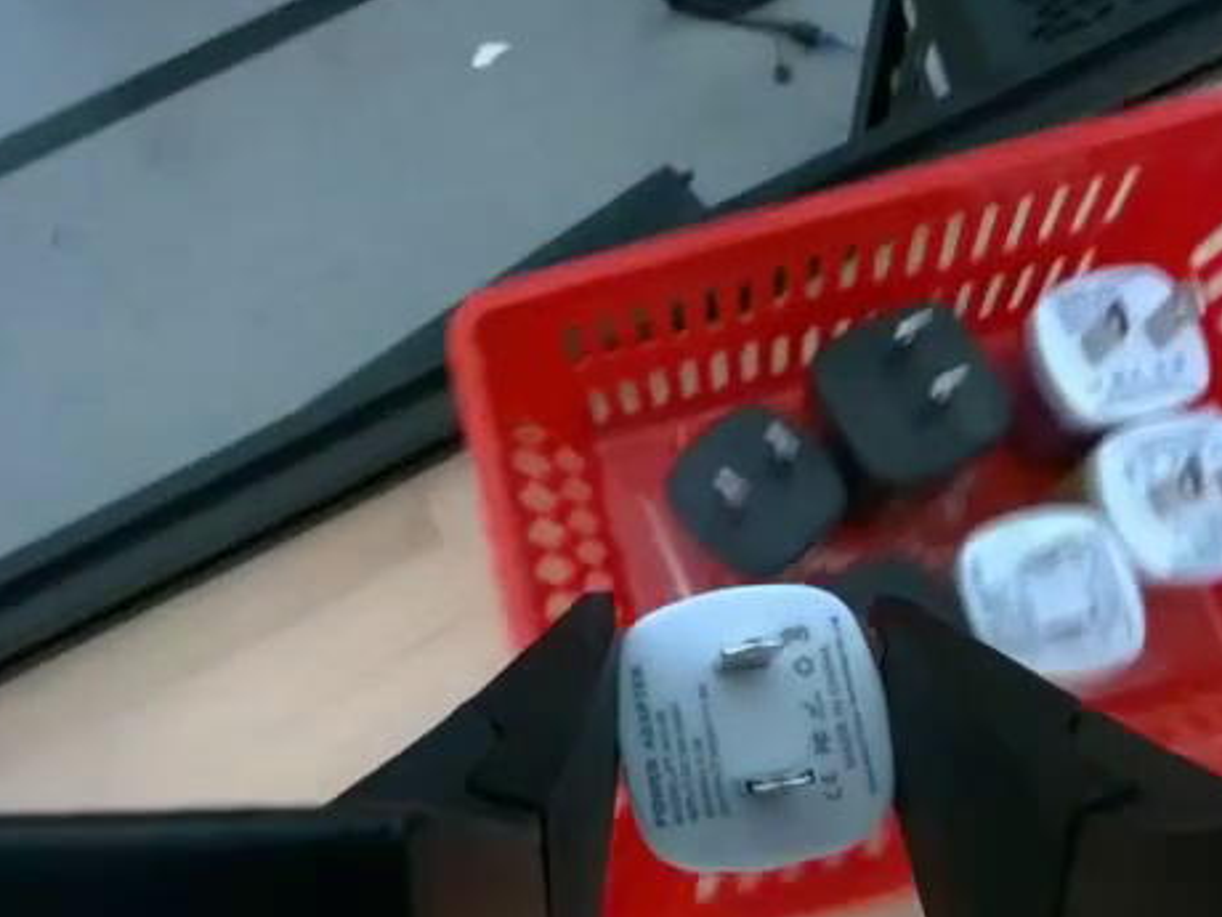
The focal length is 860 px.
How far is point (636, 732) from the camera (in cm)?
9.4
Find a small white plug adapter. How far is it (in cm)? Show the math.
Position in the image: (758, 729)
Opposite edges: (736, 589), (771, 869)
Size in pixels = √((771 − 736)² + (869 − 589)²) = 282 px
Real size ≈ 3.0 cm
Depth = focal length × real size / size in pixels = 860 × 3.0 / 282 = 9.1 cm
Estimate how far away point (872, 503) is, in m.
0.168
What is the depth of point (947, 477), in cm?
15.8
